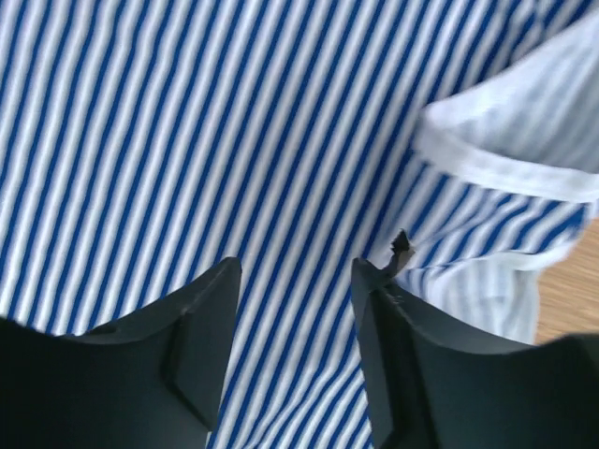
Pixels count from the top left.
> Quick one: depth of the spot at 229,183?
17.5 cm
> Are the camera and the spot at 565,252 separated by more than 41 cm? (yes/no)
no
> Estimate how far from the lens the spot at 315,384 is.
19.4 cm
> I need the actual distance from the spot at 316,109 to the spot at 12,183, not the on-screen one.
14.6 cm
